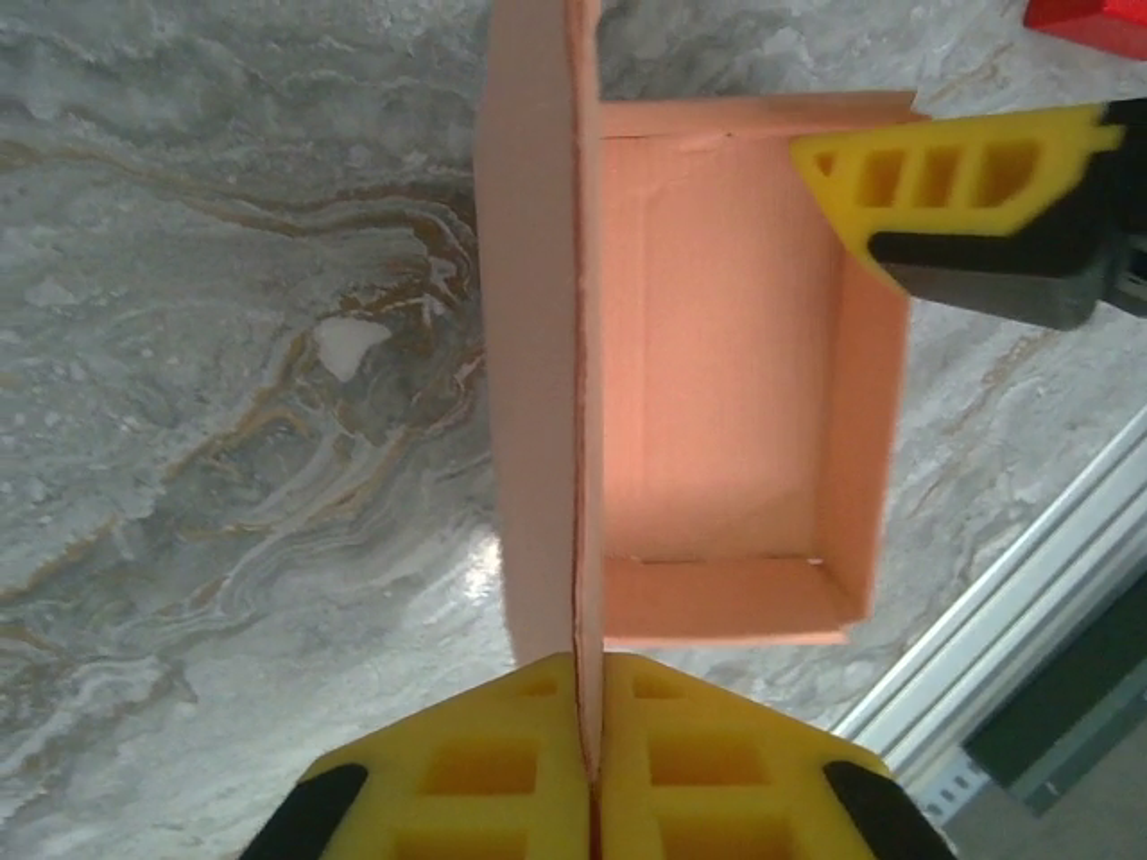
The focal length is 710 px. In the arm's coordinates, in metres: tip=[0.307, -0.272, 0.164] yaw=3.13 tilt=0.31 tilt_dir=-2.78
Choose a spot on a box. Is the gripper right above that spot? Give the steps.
Box: at (694, 357)
Going straight down, the gripper lands at: (461, 395)
Offset right in the picture ≈ 0.069 m
Offset up in the picture ≈ 0.014 m
Picture right, in the arm's axes = (cos(yaw), sin(yaw)) = (cos(3.13), sin(3.13)) = (-1.000, 0.012)
Picture up, in the arm's axes = (-sin(yaw), cos(yaw)) = (-0.012, -1.000)
Move = offset right * picture right + offset up * picture up = 0.069 * (-1.000, 0.012) + 0.014 * (-0.012, -1.000) = (-0.069, -0.013) m
Target = tip + move = (0.307, -0.272) + (-0.069, -0.013) = (0.238, -0.285) m
Length of the move = sqrt((-0.069)^2 + (-0.013)^2) = 0.070 m
Lined up (within 0.02 m)? 0.070 >= 0.02, so no
